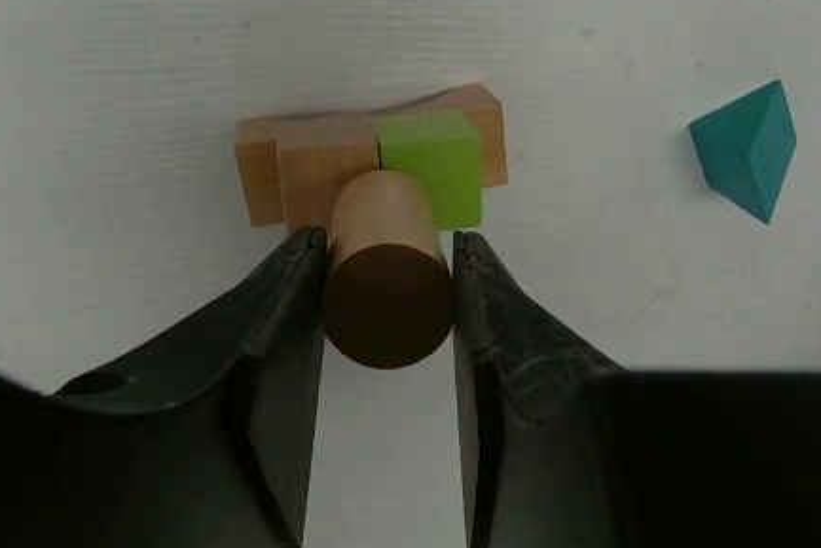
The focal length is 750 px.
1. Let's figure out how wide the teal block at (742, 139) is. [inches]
1.3 in.
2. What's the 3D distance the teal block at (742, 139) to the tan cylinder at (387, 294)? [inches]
5.7 in.
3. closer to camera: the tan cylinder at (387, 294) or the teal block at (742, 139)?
The tan cylinder.
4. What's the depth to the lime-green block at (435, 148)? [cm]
18.0 cm.
